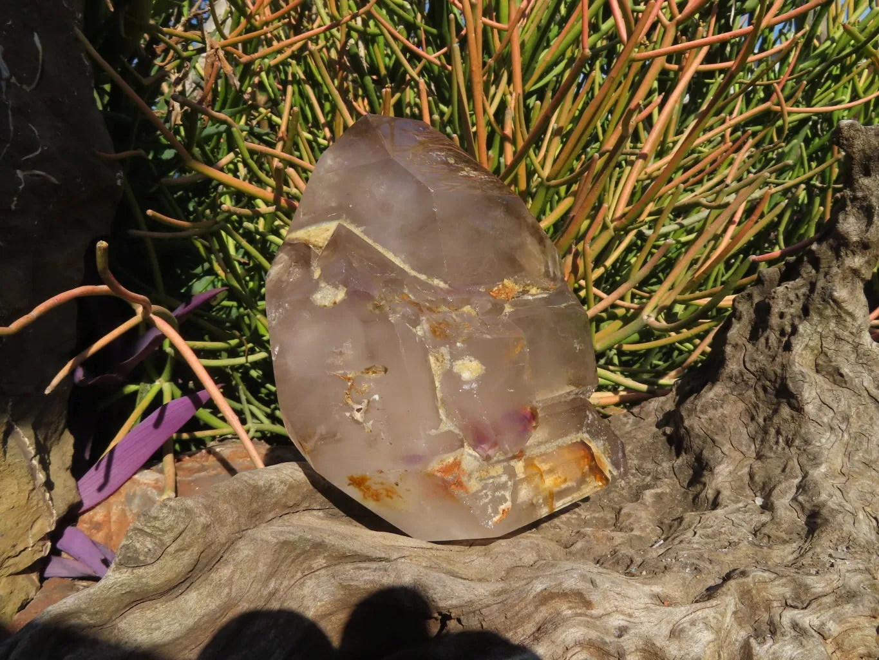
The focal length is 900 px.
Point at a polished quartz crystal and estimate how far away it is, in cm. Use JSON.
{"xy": [434, 341], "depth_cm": 26.6}
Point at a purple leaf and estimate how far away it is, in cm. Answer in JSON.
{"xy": [141, 345], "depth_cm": 32.0}
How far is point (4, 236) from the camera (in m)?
0.27
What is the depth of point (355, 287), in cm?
27.0
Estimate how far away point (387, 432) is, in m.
0.26
